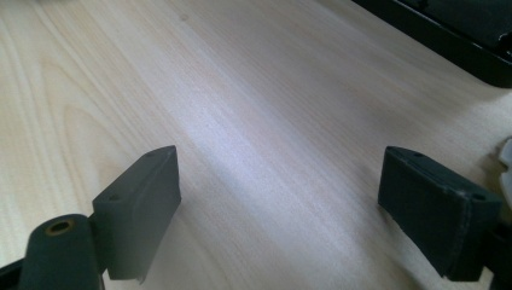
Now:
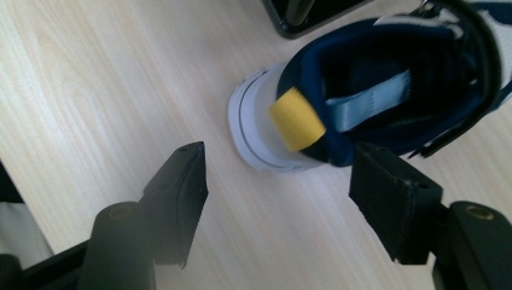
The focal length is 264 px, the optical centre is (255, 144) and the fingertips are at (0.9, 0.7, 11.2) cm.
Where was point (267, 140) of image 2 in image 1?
out of view
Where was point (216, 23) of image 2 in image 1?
[383, 91]
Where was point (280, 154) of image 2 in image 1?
out of view
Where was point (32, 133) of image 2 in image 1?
out of view
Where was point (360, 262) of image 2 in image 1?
out of view
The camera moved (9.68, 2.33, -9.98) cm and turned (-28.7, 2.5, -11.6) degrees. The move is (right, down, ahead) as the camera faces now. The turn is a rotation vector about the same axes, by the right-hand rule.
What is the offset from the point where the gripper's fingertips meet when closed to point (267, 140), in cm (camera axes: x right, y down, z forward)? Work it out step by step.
In image 1: out of view, so can't triangulate
Depth: about 15.8 cm
Right of the camera = (x - centre x) * depth / focal length = (267 - 255) * 15.8 / 264 = 0.7 cm
Down from the camera = (y - centre y) * depth / focal length = (140 - 144) * 15.8 / 264 = -0.2 cm
From the fingertips = (right, down, depth) - fingertips = (0.7, -0.2, 15.8) - (0.9, 0.7, 11.2) = (-0.2, -0.9, 4.6) cm
Between the fingers? no
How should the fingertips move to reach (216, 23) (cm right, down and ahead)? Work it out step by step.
In image 1: (383, 91)
Lens distortion: small
Corrected for the turn = (383, 91) rotated by (28.7, -2.5, 11.6) degrees = (422, -37)
Parallax in x = 422 - 216 = 206 px
Pixels from centre = 422 - 255 = 167 px
Depth = (focal length * move right - pixels from centre * move ahead) / parallax = (264 * 9.68 - 167 * (-9.98)) / 206 = (2555.52 - (-1666.66)) / 206 = 4222.18 / 206 = 20.5 cm
Right of the camera = (x - centre x) * depth / focal length = (216 - 255) * 20.5 / 264 = -3.0 cm
Down from the camera = (y - centre y) * depth / focal length = (23 - 144) * 20.5 / 264 = -9.4 cm
From the fingertips = (right, down, depth) - fingertips = (-3.0, -9.4, 20.5) - (0.9, 0.7, 11.2) = (-3.9, -10.1, 9.3) cm
Between the fingers? no
